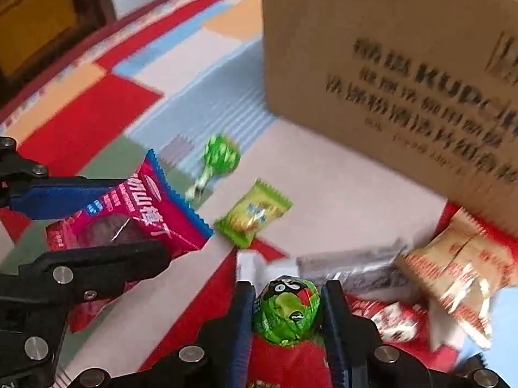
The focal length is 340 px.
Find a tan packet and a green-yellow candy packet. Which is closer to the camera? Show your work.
Tan packet: pixel (462, 267), depth: about 15.2 cm
Green-yellow candy packet: pixel (253, 212), depth: about 19.8 cm
Depths: 15.2 < 19.8
Answer: tan packet
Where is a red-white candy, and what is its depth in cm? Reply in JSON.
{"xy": [392, 319], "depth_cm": 15.8}
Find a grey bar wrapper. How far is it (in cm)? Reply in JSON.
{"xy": [348, 262], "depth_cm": 17.9}
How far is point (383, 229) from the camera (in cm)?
20.8
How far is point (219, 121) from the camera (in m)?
0.261
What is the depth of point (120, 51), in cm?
33.0
